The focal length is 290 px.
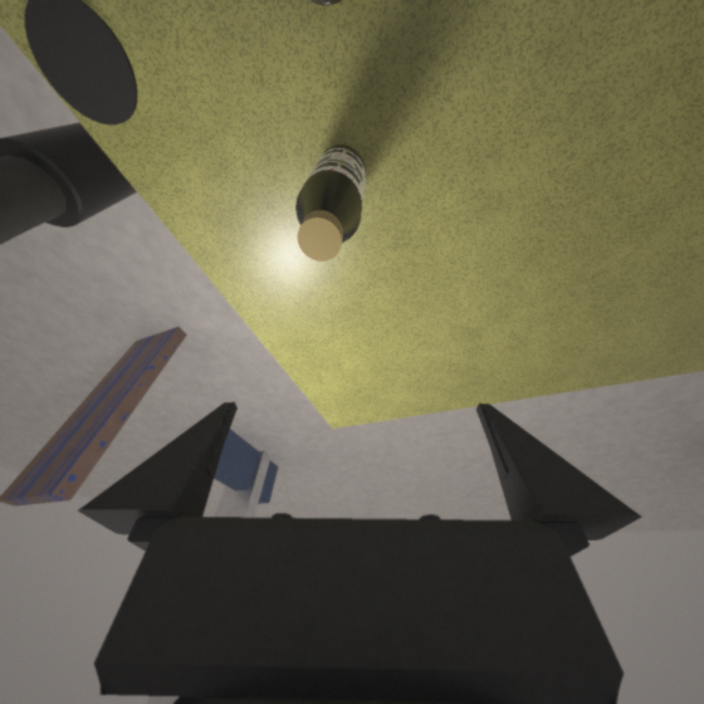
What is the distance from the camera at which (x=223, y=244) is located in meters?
0.378

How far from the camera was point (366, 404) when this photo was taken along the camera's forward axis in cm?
61.0

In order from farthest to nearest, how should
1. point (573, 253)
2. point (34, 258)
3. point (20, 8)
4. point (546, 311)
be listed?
point (34, 258) > point (546, 311) > point (573, 253) > point (20, 8)

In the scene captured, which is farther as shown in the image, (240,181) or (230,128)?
(240,181)

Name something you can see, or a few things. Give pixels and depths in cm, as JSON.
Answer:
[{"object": "coaster", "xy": [82, 59], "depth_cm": 25.8}, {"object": "bottle", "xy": [331, 201], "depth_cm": 20.3}]

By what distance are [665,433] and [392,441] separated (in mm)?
1714

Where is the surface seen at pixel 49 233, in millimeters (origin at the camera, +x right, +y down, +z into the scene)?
(-1186, -466, 1134)

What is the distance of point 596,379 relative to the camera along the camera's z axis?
1.679 feet

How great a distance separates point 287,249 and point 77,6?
0.812ft

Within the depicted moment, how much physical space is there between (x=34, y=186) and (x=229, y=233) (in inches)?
7.31

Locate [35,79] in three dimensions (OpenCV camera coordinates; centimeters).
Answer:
(-88.7, -76.3, 81.1)

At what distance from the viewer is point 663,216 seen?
0.322m

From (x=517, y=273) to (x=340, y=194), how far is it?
284mm

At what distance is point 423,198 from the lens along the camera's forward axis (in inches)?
12.74

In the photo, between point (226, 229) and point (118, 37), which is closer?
point (118, 37)

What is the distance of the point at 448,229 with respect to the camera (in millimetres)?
346

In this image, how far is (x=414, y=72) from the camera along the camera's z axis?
0.253m

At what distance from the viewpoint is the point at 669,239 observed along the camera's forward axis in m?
0.338
